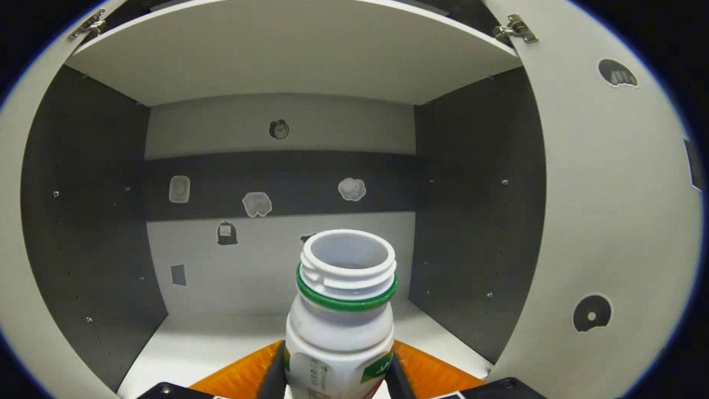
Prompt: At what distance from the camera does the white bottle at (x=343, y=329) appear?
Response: That's 76 millimeters.

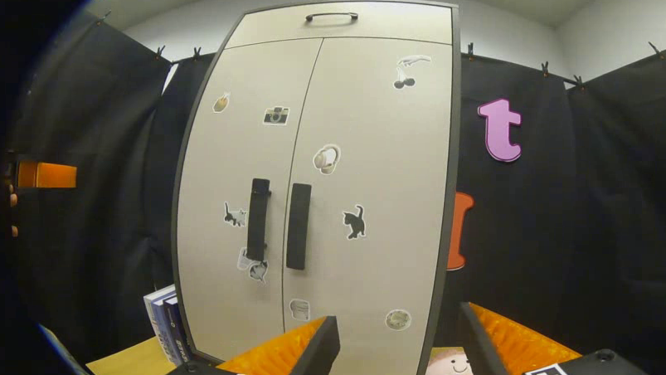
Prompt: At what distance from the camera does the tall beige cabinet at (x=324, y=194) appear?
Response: That's 436 millimeters.

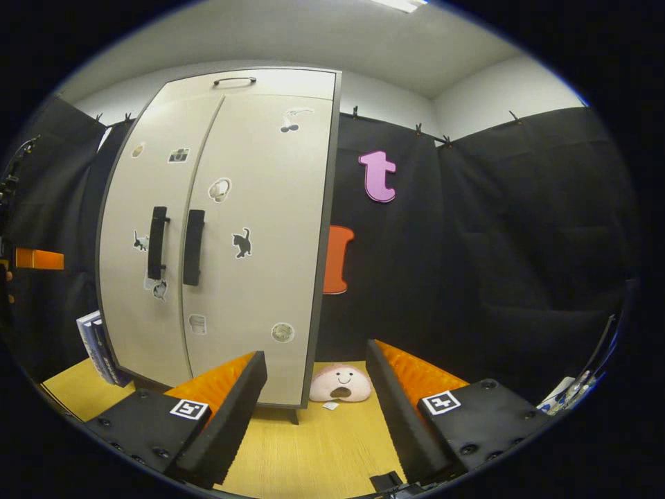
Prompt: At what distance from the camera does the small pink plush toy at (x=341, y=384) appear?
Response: That's 588 millimeters.

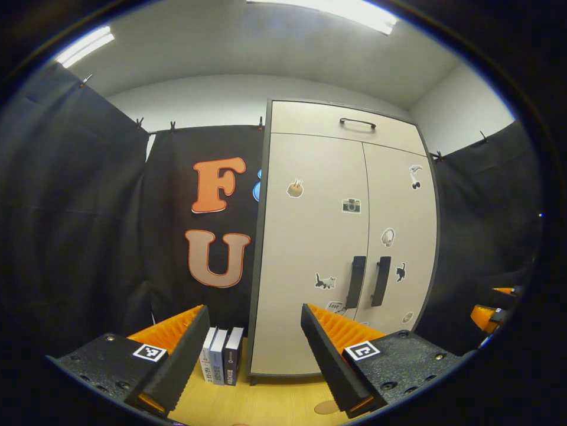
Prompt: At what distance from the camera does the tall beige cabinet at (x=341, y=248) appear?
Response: That's 422 millimeters.

